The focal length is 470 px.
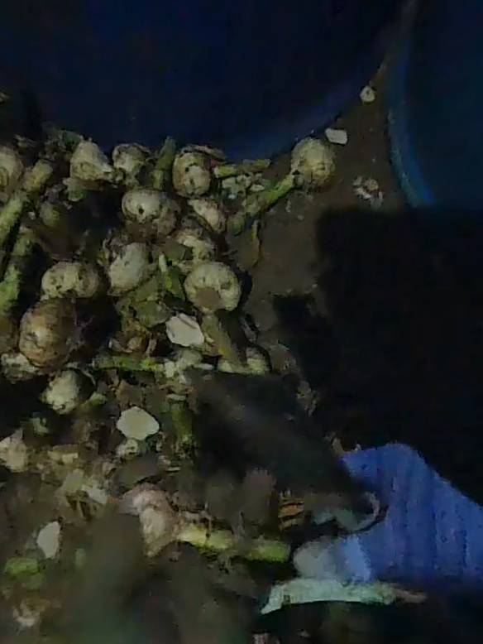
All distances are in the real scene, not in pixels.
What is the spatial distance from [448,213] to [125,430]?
0.441 meters

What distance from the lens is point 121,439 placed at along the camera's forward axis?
0.513 metres

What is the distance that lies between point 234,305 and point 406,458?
24.9cm

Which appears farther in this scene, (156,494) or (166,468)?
(166,468)

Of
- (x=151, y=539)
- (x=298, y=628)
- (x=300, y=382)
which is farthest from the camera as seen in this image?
(x=300, y=382)

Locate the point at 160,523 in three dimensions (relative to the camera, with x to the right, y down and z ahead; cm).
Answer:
(-4.3, 10.8, 25.1)

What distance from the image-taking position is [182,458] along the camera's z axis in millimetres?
502

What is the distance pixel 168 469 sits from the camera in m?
0.506

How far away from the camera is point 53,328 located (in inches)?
14.74

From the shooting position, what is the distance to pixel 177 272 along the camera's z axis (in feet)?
1.587

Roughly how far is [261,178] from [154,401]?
11.22 inches

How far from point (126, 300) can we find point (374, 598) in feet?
1.108

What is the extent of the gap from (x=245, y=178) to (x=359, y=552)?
424 mm

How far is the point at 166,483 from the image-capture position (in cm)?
50.4

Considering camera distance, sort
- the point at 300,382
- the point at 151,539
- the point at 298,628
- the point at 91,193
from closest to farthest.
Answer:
the point at 151,539 → the point at 298,628 → the point at 91,193 → the point at 300,382

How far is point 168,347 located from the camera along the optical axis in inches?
19.16

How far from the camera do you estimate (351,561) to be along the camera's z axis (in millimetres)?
245

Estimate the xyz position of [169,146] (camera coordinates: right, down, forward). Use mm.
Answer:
(-75, -182, 489)

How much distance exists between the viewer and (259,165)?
54.7 centimetres

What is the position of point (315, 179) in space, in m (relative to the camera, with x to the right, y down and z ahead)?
(0.083, -0.159, 0.522)

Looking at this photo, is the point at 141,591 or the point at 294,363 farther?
the point at 294,363

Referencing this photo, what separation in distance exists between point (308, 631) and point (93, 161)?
47.7 cm

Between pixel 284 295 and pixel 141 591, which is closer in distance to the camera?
pixel 141 591
